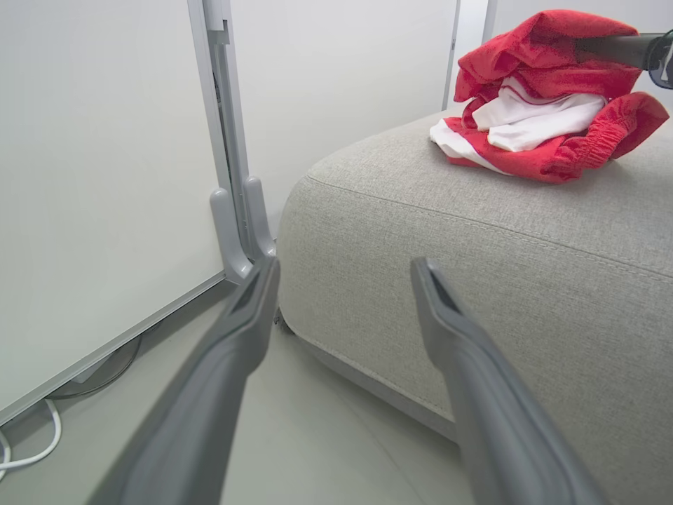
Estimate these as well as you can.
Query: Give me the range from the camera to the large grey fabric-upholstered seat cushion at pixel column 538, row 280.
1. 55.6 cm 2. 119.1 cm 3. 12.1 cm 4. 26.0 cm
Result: 4. 26.0 cm
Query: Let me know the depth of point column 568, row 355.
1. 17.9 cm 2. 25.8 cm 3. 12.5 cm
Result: 2. 25.8 cm
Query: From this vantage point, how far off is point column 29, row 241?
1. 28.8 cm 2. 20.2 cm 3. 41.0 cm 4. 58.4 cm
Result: 3. 41.0 cm
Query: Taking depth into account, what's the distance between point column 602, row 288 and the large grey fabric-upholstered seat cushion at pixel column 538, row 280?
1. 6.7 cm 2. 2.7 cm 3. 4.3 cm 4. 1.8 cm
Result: 3. 4.3 cm
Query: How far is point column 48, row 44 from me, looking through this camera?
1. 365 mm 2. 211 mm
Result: 1. 365 mm
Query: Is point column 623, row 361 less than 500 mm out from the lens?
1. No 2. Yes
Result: 2. Yes
